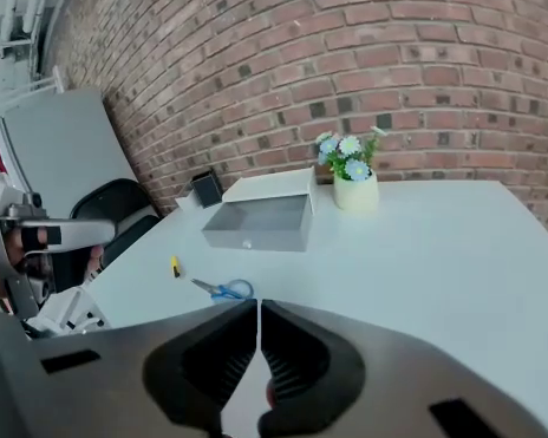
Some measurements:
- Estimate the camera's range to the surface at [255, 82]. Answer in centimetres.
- approximately 45 centimetres
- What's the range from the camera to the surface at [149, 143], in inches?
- approximately 29 inches
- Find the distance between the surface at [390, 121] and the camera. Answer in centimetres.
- approximately 40 centimetres
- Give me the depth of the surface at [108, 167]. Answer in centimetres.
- approximately 66 centimetres
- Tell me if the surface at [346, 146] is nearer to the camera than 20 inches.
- yes
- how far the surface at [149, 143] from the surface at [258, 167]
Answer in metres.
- approximately 0.61 metres
